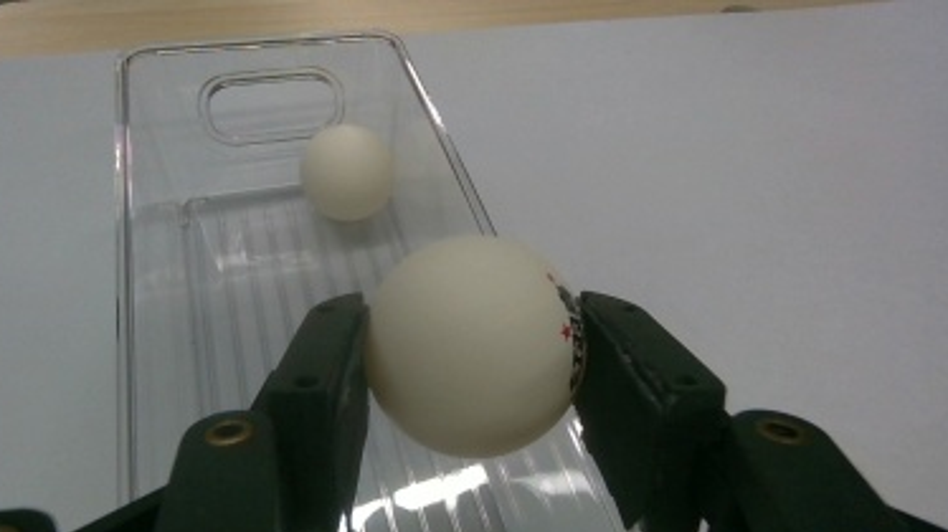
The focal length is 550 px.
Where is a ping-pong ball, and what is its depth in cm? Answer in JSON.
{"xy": [475, 355], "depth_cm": 7.2}
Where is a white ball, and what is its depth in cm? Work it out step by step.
Location: (345, 171)
Edge pixels: (345, 125), (345, 219)
Apparent span = 219 - 125 = 94 px
Real span: about 3.8 cm
Depth = focal length * real span / apparent span = 550 * 3.8 / 94 = 22.2 cm
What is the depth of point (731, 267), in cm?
26.0
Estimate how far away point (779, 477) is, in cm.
5.9
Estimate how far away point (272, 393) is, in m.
0.07
